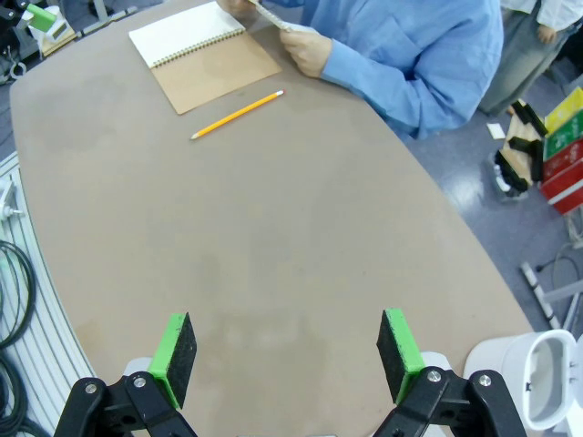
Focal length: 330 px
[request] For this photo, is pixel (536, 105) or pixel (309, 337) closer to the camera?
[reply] I'd say pixel (309, 337).
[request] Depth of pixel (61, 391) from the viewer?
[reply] It's roughly 448 millimetres from the lens.
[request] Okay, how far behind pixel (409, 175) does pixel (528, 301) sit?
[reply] Pixel (528, 301) is farther by 944 millimetres.
